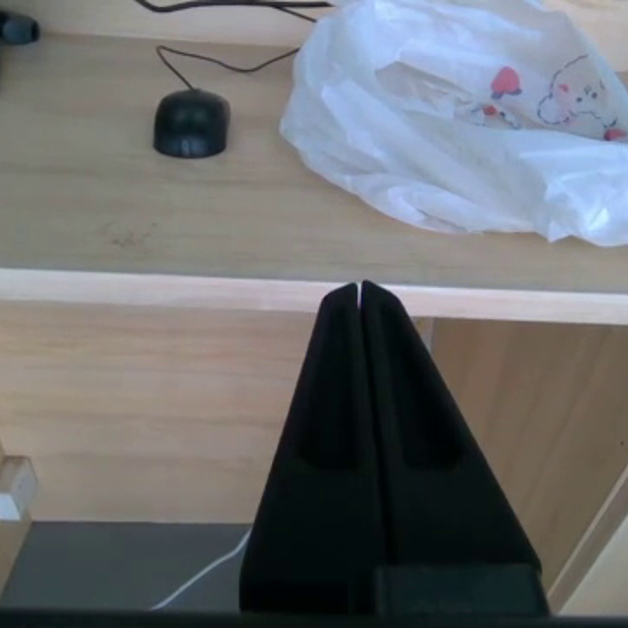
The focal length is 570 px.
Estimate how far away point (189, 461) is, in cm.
105.9
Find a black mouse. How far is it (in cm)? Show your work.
Pixel: (192, 112)
Endpoints: (156, 123), (229, 123)
Apparent size = 229 - 156 = 73 px
True size ≈ 4.9 cm
Distance from the camera = focal length · true size / apparent size = 570 · 4.9 / 73 = 38.3 cm
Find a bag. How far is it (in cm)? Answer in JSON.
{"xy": [525, 157], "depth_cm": 24.4}
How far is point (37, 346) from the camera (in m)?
0.89
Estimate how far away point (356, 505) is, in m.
0.07
